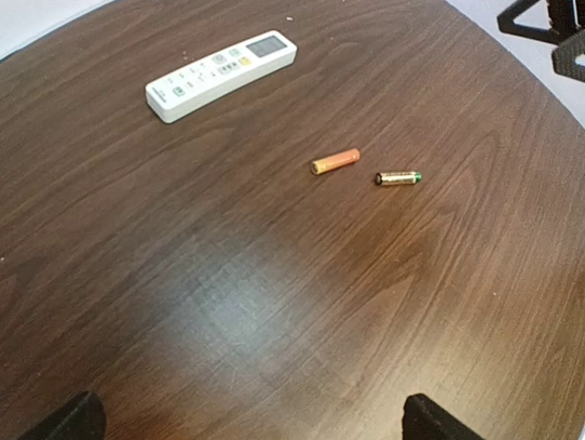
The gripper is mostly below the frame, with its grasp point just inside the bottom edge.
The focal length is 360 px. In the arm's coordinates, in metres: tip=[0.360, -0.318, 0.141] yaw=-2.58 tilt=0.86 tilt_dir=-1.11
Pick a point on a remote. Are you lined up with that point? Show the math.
Remote: pixel (188, 89)
Spot straight below the gripper: (228, 402)
Error right in the picture: about -0.042 m
Error up in the picture: about 0.231 m
Picture right, in the arm's axes = (cos(yaw), sin(yaw)) = (cos(-2.58), sin(-2.58)) = (-0.846, -0.533)
Picture up, in the arm's axes = (-sin(yaw), cos(yaw)) = (0.533, -0.846)
Move = error right * picture right + error up * picture up = -0.042 * (-0.846, -0.533) + 0.231 * (0.533, -0.846) = (0.159, -0.173) m
Goal = tip + move = (0.360, -0.318) + (0.159, -0.173) = (0.519, -0.491) m
Length of the move = sqrt(0.159^2 + (-0.173)^2) = 0.235 m
Lined up (within 0.02 m)? 0.235 >= 0.02, so no
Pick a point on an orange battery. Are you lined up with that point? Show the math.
Orange battery: pixel (349, 157)
Spot straight below the gripper: (228, 402)
Error right in the picture: about 0.093 m
Error up in the picture: about 0.185 m
Picture right, in the arm's axes = (cos(yaw), sin(yaw)) = (cos(-2.58), sin(-2.58)) = (-0.846, -0.533)
Picture up, in the arm's axes = (-sin(yaw), cos(yaw)) = (0.533, -0.846)
Move = error right * picture right + error up * picture up = 0.093 * (-0.846, -0.533) + 0.185 * (0.533, -0.846) = (0.020, -0.206) m
Goal = tip + move = (0.360, -0.318) + (0.020, -0.206) = (0.380, -0.524) m
Length of the move = sqrt(0.020^2 + (-0.206)^2) = 0.207 m
Lined up (within 0.02 m)? 0.207 >= 0.02, so no
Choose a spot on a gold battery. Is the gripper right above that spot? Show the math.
Gold battery: pixel (408, 176)
Spot straight below the gripper: (228, 402)
Error right in the picture: about 0.147 m
Error up in the picture: about 0.173 m
Picture right, in the arm's axes = (cos(yaw), sin(yaw)) = (cos(-2.58), sin(-2.58)) = (-0.846, -0.533)
Picture up, in the arm's axes = (-sin(yaw), cos(yaw)) = (0.533, -0.846)
Move = error right * picture right + error up * picture up = 0.147 * (-0.846, -0.533) + 0.173 * (0.533, -0.846) = (-0.032, -0.225) m
Goal = tip + move = (0.360, -0.318) + (-0.032, -0.225) = (0.328, -0.543) m
Length of the move = sqrt((-0.032)^2 + (-0.225)^2) = 0.227 m
Lined up (within 0.02 m)? 0.227 >= 0.02, so no
